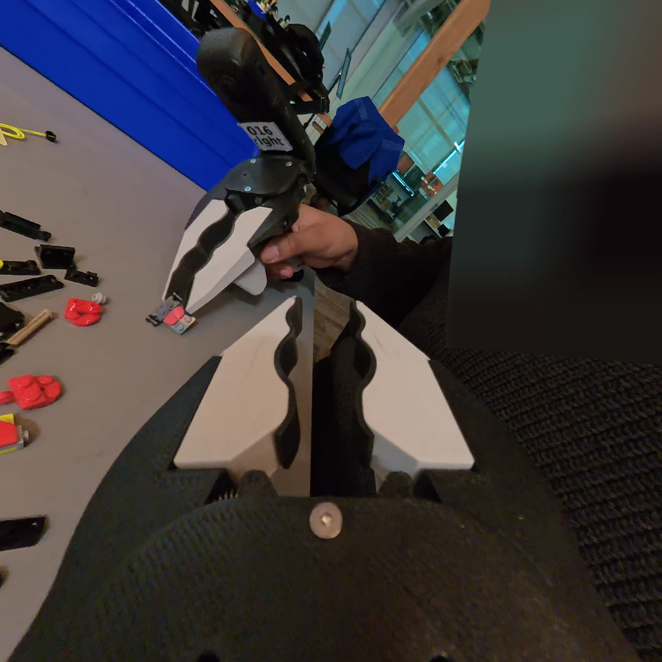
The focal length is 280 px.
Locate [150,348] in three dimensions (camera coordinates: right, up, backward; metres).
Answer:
(-0.123, -0.012, -0.189)

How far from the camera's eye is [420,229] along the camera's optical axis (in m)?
4.570

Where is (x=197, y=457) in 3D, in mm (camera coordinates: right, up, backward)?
(-31, -29, -64)

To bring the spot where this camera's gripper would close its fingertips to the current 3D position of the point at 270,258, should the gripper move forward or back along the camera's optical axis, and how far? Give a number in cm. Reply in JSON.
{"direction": "forward", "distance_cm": 9.0}

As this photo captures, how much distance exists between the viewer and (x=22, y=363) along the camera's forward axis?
0.457ft

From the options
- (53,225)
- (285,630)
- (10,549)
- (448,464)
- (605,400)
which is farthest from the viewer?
(53,225)

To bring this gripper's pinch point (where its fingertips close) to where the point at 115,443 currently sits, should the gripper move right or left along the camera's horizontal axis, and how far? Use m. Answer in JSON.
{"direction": "left", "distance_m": 0.113}

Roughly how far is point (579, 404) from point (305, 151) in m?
0.269

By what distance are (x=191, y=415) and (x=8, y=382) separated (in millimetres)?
127

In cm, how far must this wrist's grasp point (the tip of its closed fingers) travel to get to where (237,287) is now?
17.2

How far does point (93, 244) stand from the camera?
0.207 meters

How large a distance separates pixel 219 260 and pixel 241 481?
0.183 meters

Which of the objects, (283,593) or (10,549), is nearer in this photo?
(283,593)

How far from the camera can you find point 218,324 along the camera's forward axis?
0.243 metres

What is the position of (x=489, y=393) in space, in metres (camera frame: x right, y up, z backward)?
(0.092, -0.036, -0.161)

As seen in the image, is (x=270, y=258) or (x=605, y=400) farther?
(x=270, y=258)

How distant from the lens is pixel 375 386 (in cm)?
8.4

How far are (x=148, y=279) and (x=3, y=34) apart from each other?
0.952 feet

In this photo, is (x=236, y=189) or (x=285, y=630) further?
(x=236, y=189)

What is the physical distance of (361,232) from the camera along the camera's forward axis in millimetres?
320

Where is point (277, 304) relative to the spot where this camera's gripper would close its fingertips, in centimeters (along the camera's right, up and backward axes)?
(-6.2, 1.6, -17.1)

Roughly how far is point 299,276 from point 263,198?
0.157 meters

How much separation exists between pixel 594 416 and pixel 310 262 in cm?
25.6

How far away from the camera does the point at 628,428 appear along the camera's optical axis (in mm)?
118

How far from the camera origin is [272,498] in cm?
5.3

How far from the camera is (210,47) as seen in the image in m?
0.174

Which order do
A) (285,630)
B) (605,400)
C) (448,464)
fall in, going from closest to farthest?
(285,630)
(448,464)
(605,400)
